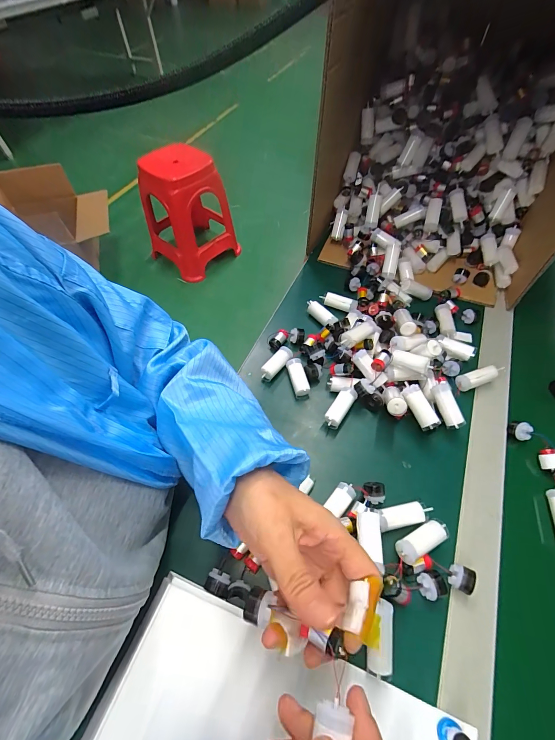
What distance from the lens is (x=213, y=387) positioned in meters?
0.303

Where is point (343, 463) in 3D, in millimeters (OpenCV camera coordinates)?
(77, 108, 373)

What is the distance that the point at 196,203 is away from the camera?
64.64 inches

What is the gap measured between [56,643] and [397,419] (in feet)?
1.181

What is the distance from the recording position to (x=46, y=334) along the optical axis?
0.210 m

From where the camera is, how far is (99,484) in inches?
8.96

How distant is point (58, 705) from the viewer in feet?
0.585

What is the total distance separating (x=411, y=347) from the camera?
0.402 meters

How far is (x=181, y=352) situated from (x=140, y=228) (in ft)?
4.944

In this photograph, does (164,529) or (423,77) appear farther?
(423,77)

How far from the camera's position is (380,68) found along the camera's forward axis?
0.540 meters

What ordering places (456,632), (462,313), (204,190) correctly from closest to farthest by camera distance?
(456,632) → (462,313) → (204,190)

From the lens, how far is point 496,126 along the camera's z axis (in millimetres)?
484

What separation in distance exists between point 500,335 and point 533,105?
1.091 ft

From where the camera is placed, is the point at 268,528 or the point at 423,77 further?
the point at 423,77

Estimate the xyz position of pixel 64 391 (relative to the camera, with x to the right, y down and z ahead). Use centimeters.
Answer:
(-14.2, 1.4, 21.5)

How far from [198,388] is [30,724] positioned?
0.220m

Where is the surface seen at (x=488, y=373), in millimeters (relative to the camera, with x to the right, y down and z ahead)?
(269, 4, 410)

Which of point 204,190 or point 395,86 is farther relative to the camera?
point 204,190

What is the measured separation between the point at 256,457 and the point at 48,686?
0.165 meters

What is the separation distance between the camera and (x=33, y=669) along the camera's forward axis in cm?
17.3

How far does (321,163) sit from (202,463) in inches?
19.34

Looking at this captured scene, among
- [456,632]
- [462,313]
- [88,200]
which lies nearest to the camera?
[456,632]
